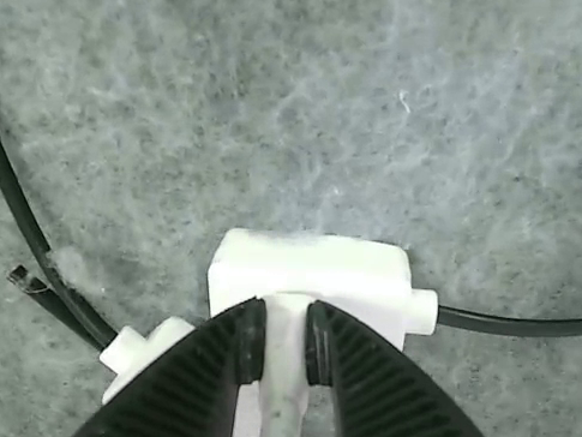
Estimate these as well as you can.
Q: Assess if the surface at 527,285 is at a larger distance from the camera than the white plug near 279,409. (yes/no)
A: Yes.
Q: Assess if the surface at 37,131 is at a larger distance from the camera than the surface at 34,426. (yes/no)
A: No.
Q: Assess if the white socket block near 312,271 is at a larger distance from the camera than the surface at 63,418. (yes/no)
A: No.
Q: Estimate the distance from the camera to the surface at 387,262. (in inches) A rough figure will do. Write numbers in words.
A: Six inches.
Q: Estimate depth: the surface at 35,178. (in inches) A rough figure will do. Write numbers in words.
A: Six inches.
